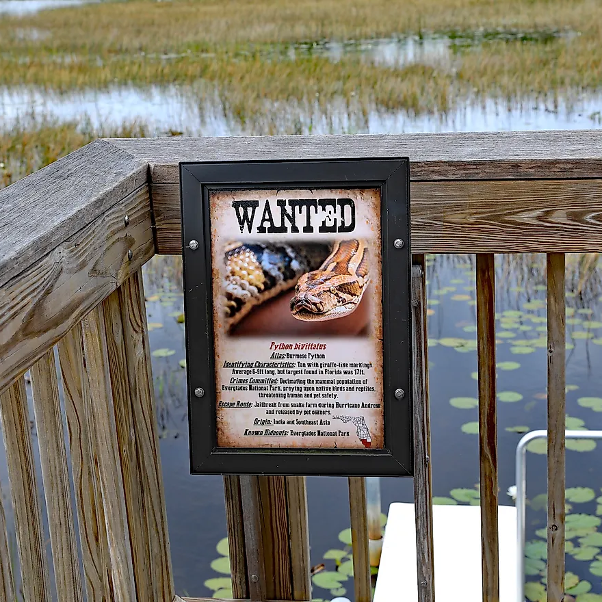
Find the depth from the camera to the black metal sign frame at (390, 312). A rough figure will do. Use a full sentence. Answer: The z-distance from the camera to the black metal sign frame at (390, 312) is 1.5 metres.
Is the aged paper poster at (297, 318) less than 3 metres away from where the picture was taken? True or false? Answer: true
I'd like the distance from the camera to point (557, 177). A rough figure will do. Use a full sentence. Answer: Seen from the camera, point (557, 177) lies at a depth of 1.6 metres.
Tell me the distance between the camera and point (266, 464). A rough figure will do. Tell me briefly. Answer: The range from the camera to point (266, 464) is 1.6 metres.
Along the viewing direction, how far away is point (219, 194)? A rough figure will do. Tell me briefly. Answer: Looking through the camera, point (219, 194) is about 1.5 metres away.
